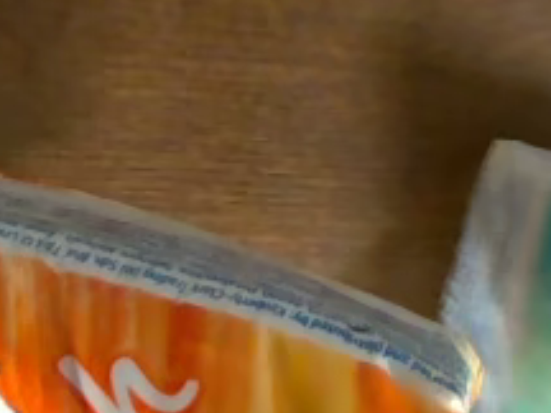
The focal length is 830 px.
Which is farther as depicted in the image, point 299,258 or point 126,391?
point 299,258

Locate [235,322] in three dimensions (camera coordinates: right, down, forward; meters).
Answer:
(-0.004, 0.010, 0.073)

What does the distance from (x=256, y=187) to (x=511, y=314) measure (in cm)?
5.1

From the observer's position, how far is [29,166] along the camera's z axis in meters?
0.152

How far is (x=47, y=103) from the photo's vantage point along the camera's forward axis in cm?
15.0

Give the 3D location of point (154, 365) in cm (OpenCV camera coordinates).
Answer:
(-1.1, 1.4, 7.3)

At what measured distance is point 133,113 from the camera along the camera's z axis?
151 mm

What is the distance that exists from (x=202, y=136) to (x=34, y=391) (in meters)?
0.083

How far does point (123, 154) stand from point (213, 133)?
0.055 ft

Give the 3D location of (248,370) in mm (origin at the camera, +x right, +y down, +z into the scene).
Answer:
(-2, 14, 72)

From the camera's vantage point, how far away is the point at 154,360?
7.3cm

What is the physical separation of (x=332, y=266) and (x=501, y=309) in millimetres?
35

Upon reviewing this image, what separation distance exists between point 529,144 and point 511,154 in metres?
0.011

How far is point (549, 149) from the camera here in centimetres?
15.7

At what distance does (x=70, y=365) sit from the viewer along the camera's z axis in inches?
2.95

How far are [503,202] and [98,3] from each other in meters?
0.079

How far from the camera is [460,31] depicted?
0.499 feet

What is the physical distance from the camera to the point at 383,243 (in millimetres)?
159

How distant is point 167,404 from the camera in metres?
0.072
